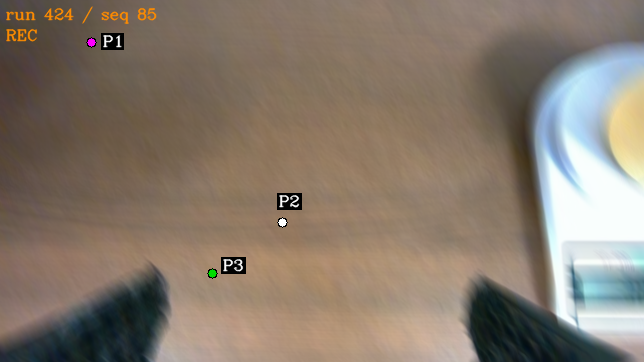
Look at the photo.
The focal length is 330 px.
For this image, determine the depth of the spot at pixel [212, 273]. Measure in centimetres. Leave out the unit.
26.0

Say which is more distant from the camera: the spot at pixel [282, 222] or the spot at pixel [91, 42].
spot at pixel [91, 42]

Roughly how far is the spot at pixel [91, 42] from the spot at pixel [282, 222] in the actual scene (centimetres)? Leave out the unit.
25.8

